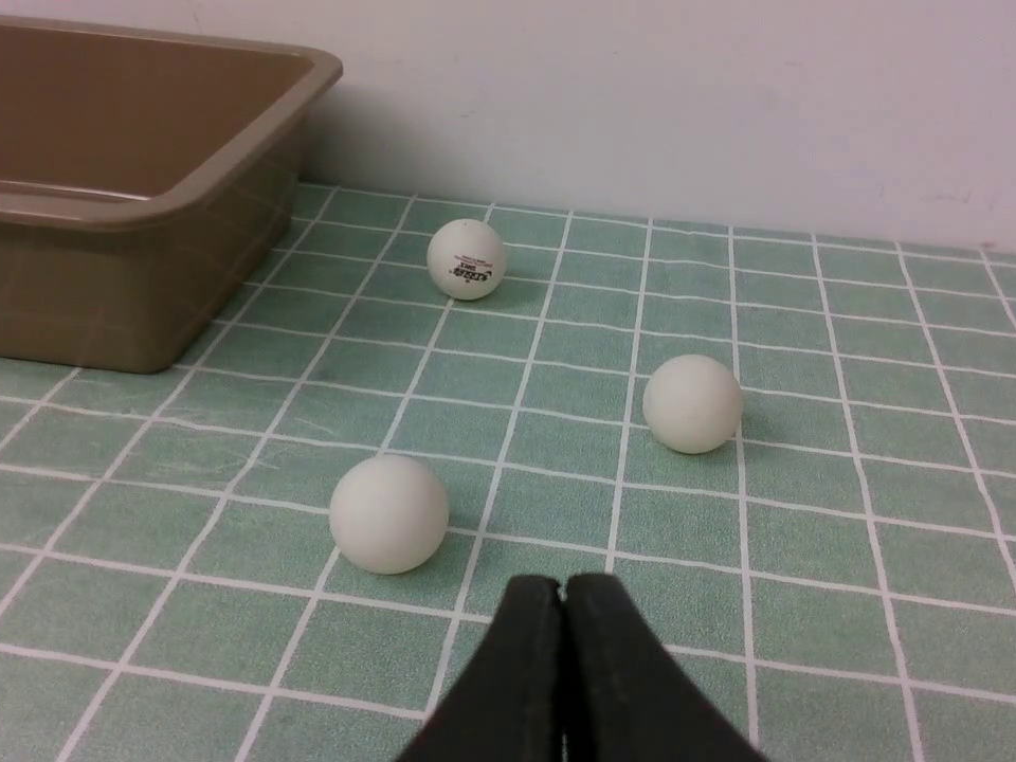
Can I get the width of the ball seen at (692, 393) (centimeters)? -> 3.9 cm.
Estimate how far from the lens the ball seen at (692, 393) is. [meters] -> 0.378 m.
